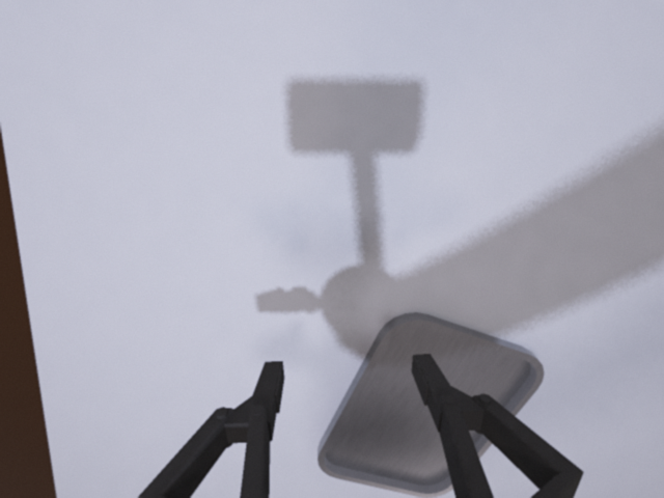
Input: Distance of the tray at pixel (394,414) from the lens?
Output: 31 centimeters
Input: Give the 3D distance separating the tray at pixel (394,414) and the point at (35,29).
Output: 41 centimeters
Input: The point at (297,390) from the point at (229,485), distance?
Output: 17 centimeters
Input: Need depth of the point at (90,213) from the camera.
Output: 23 centimeters
Input: How far away from the viewer does the point at (297,390) sit?
Output: 30 centimeters
Input: In this picture, how far from the camera is the point at (616,420)?
Output: 33 centimeters
Input: How far does the camera sit from the point at (186,270)?
Output: 25 centimeters
Input: Is the point at (35,29) more distant from the camera than 40 centimeters?
Output: no
